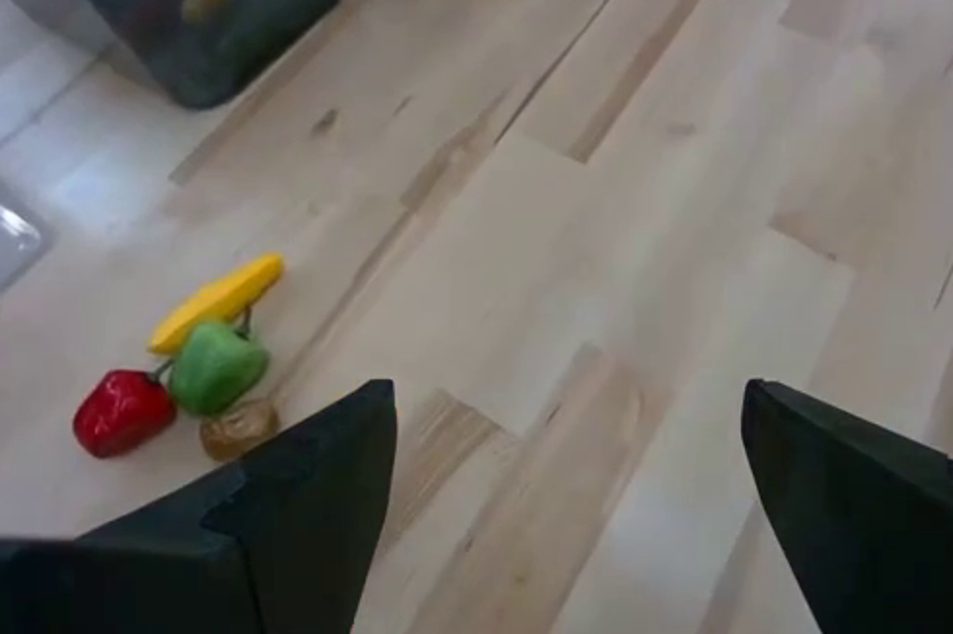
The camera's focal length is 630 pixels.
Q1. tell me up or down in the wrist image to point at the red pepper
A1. down

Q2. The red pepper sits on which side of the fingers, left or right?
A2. left

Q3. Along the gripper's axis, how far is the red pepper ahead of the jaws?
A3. 4.4 inches

